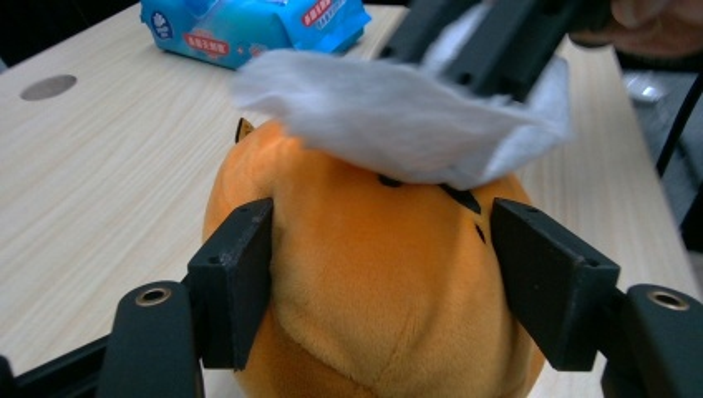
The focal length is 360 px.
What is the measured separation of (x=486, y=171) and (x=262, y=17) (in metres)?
0.262

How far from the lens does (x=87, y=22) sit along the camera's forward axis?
1.203 metres

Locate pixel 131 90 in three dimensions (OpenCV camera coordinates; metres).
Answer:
(-0.204, -0.102, 0.334)

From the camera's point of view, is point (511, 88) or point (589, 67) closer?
point (511, 88)

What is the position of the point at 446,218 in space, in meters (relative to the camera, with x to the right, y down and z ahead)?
(0.022, 0.004, 0.081)

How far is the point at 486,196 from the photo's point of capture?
9.4 cm

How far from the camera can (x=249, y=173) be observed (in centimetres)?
9.4

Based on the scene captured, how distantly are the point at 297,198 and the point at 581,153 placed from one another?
8.78 inches

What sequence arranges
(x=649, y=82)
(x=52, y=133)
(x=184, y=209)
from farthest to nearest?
(x=649, y=82) > (x=52, y=133) > (x=184, y=209)

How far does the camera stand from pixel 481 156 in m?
0.078

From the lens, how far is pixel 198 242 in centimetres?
20.5

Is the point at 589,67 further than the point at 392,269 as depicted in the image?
Yes

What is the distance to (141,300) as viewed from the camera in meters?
0.061

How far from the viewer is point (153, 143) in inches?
10.77

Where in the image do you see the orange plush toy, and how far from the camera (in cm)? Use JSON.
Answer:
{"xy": [373, 291], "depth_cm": 7.4}

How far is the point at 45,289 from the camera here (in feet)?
0.627

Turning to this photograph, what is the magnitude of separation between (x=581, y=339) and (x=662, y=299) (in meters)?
0.015

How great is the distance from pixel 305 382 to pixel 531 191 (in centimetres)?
18.6
